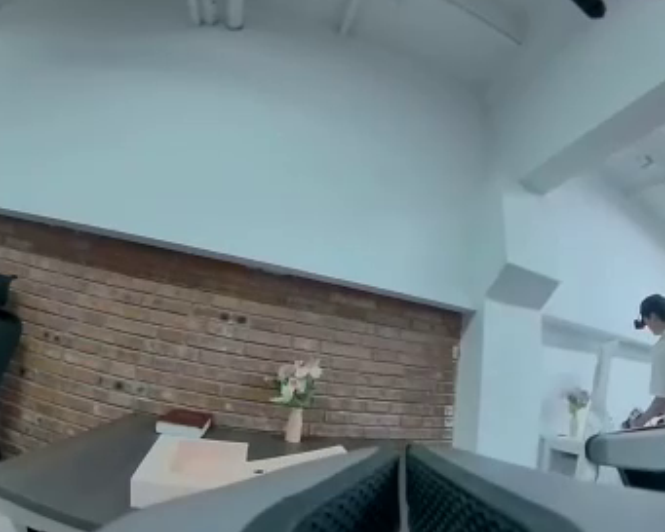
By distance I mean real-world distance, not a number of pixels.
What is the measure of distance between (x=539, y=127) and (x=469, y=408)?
5.151 feet

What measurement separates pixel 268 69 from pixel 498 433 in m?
2.25

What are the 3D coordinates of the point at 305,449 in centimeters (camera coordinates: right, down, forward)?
(-12.4, 65.2, 95.0)

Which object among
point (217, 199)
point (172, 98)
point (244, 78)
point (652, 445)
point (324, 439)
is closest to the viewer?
point (652, 445)

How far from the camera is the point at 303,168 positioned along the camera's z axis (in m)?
1.39

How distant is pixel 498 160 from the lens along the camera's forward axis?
163.0cm

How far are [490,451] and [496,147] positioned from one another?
182.0 cm

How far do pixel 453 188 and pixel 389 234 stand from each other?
1.767 feet

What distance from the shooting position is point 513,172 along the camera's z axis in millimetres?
1461

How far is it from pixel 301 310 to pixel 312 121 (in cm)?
94.8

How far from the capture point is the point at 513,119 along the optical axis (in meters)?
1.54

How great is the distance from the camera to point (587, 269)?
164.0 centimetres

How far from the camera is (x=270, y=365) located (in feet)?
4.02

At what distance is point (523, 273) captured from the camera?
1.23m

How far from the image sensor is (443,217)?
147.8cm

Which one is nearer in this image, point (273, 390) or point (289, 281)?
point (273, 390)

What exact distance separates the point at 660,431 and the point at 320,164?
146.8cm

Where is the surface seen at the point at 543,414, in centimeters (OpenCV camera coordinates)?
(127.6, 90.9, 135.4)

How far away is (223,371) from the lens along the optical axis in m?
1.18

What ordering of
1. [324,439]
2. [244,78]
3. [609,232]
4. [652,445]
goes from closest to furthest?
[652,445]
[324,439]
[244,78]
[609,232]

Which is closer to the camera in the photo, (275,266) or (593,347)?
(275,266)

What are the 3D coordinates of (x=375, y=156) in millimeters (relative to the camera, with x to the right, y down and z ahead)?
(206, -570, 1495)

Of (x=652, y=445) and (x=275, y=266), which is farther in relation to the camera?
(x=275, y=266)
